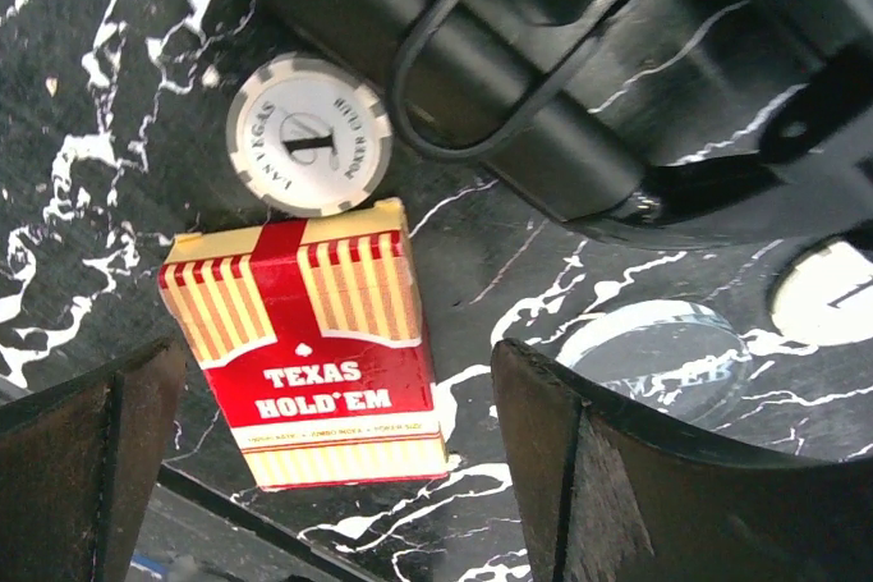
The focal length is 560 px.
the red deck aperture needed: 6.5 cm
